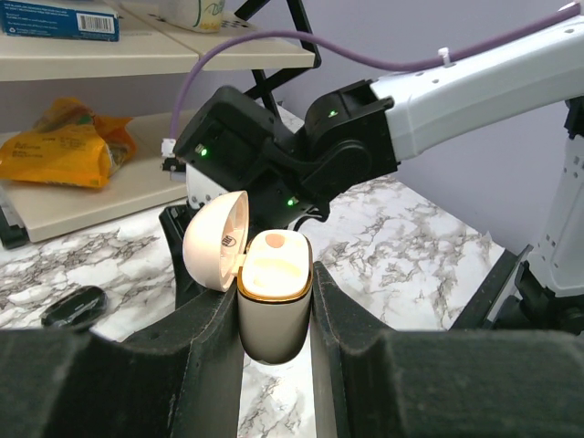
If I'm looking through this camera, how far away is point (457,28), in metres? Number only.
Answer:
0.701
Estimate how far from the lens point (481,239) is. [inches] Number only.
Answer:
29.1
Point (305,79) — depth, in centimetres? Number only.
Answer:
98.4
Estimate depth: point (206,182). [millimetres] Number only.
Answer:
345
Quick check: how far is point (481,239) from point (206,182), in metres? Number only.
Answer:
0.620
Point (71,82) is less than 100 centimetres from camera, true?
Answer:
yes
